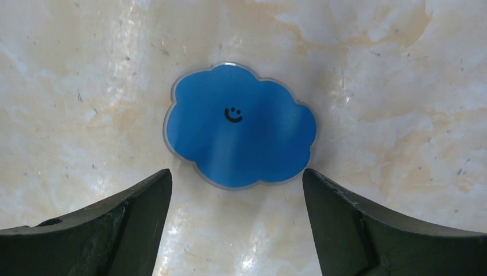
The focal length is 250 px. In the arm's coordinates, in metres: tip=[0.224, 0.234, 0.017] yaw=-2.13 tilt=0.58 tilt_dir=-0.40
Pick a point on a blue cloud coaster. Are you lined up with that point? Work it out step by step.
Blue cloud coaster: at (240, 129)
Going straight down, the gripper lands at: (238, 170)
Gap right in the image ≈ 0.002 m
Gap up in the image ≈ 0.026 m
Image right, in the arm's axes = (cos(yaw), sin(yaw)) = (cos(-2.13), sin(-2.13)) = (-0.531, -0.848)
Image up, in the arm's axes = (-sin(yaw), cos(yaw)) = (0.848, -0.531)
Move = gap right × image right + gap up × image up = 0.002 × (-0.531, -0.848) + 0.026 × (0.848, -0.531) = (0.021, -0.016) m
Goal = tip + move = (0.224, 0.234) + (0.021, -0.016) = (0.245, 0.218) m
Distance to move = √(0.021² + (-0.016)²) = 0.026 m
Lined up (within 0.02 m)? 0.026 ≥ 0.02, so no
